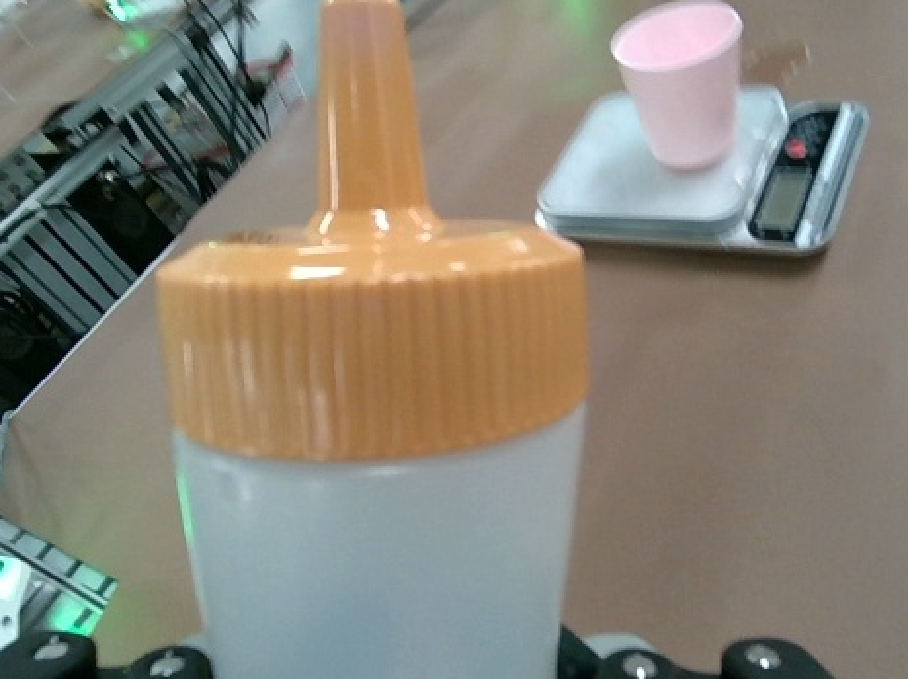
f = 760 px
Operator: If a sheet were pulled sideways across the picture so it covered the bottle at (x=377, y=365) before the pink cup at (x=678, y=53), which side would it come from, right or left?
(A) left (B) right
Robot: (A) left
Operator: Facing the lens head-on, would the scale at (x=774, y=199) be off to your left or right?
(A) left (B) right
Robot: (A) left
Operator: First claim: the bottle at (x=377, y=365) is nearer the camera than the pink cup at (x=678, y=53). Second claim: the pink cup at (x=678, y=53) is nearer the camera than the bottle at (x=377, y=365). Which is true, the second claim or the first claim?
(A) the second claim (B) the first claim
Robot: (B) the first claim
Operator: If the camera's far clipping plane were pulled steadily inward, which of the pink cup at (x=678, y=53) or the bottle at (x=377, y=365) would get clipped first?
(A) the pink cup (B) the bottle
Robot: (A) the pink cup
